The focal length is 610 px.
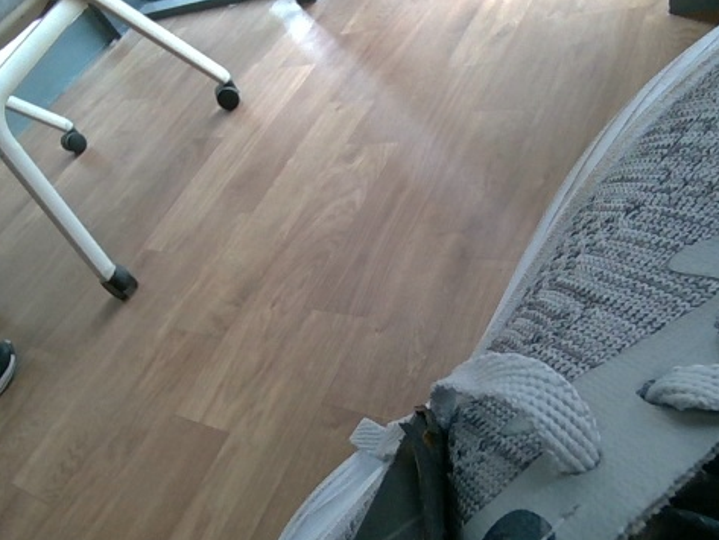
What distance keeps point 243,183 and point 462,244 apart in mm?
523

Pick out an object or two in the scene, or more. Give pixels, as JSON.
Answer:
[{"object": "white-legged wheeled chair", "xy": [29, 171]}]

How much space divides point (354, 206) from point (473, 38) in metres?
0.392

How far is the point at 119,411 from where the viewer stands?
2.973 ft

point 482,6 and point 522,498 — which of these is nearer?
point 522,498

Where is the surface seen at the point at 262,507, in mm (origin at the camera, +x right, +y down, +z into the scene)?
(-111, 271, 686)

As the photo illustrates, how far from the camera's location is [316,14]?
148.9 cm

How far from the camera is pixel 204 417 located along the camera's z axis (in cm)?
81.6

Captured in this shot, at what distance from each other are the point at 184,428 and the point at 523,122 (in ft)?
2.105

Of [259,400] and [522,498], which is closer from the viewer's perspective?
[522,498]

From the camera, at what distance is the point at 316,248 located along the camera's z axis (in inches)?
36.43

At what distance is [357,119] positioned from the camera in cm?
109.8

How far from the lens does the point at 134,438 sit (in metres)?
0.854

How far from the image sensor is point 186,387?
2.860 ft

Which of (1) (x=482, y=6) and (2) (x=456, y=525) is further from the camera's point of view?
(1) (x=482, y=6)

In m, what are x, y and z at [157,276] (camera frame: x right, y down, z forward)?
(-0.358, 0.012, 1.093)

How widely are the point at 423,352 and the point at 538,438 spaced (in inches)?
25.31

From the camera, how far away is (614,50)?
888mm
